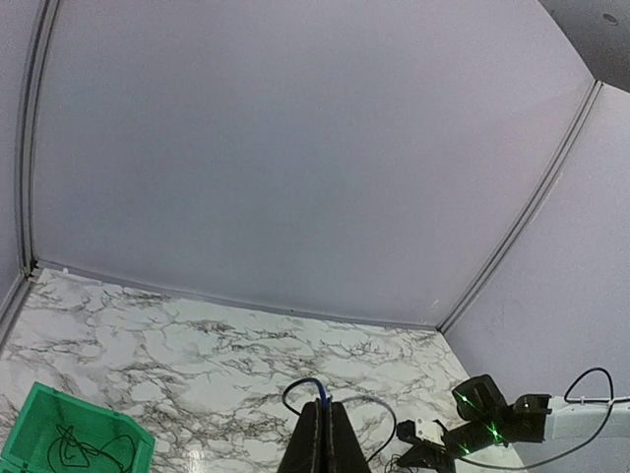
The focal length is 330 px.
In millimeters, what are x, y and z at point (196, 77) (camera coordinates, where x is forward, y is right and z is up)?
(466, -201, 267)

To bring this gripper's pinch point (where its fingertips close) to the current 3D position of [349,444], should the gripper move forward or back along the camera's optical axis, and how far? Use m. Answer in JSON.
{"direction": "back", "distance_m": 0.025}

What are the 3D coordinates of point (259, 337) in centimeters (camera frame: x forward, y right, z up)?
(67.7, -13.1, -20.0)

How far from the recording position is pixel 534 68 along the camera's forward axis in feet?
1.979

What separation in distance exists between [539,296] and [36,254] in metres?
1.252

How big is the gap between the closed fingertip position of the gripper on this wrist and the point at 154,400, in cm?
48.7

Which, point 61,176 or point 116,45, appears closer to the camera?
point 116,45

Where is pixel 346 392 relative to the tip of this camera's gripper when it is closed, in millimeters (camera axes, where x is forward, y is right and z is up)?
(551, 53, -258)

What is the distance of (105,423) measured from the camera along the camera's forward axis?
1.084ft

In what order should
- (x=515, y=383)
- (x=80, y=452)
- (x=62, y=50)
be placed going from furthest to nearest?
(x=515, y=383)
(x=62, y=50)
(x=80, y=452)

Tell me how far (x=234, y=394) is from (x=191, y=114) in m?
0.486

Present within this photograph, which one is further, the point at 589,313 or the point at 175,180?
the point at 589,313

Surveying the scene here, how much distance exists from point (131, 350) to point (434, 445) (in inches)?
21.70

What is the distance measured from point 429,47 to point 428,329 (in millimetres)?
803

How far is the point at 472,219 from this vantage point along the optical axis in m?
0.813

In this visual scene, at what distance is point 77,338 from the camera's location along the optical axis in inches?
17.97

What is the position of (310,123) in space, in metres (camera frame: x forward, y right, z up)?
(0.566, -0.019, 0.212)

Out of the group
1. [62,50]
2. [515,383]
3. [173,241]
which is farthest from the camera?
[515,383]

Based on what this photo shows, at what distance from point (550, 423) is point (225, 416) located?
517 mm

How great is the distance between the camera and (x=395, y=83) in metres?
0.560

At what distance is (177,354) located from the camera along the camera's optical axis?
546 mm

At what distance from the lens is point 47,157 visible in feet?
1.466

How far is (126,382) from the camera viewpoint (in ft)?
1.464

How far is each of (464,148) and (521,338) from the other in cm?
55.5

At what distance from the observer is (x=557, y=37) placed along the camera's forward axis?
0.566 meters

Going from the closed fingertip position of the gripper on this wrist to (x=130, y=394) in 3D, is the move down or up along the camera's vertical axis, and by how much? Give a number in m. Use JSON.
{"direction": "down", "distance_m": 0.188}

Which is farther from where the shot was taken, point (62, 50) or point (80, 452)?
point (62, 50)
